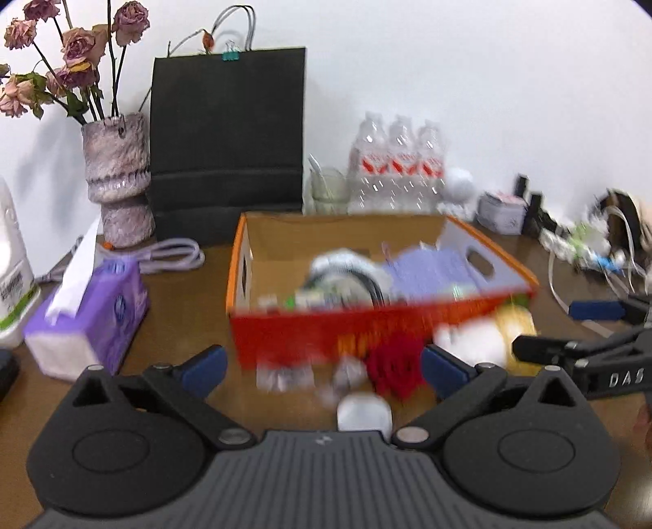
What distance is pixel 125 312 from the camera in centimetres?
26.6

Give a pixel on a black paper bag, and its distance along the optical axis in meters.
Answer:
[228,138], 0.425 meters

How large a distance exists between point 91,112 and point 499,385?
0.61 metres

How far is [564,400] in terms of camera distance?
6.4 cm

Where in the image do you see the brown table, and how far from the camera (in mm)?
(183, 309), 335 mm

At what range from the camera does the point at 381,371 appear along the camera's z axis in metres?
0.24

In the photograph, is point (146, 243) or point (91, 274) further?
point (146, 243)

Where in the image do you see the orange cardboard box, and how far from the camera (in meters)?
[367,326], 0.253 meters

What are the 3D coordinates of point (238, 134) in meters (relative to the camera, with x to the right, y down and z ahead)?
(-0.133, -0.214, 0.425)

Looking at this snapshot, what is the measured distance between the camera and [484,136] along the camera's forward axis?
59.0cm

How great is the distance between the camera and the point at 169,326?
307 millimetres

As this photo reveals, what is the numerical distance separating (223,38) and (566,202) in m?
1.01

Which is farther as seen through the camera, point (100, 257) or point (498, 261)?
point (498, 261)

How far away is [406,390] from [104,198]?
20.68 inches

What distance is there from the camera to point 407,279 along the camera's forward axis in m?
0.37

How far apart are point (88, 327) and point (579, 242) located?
0.86m

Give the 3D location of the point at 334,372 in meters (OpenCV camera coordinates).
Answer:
(0.009, 0.087, 0.254)

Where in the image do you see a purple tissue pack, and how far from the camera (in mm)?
[90,322], 201 mm

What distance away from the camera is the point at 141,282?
1.015 ft

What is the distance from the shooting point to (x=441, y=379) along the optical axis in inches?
4.44

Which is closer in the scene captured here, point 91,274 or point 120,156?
point 91,274

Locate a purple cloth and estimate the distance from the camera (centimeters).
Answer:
(432, 269), 38.3 centimeters
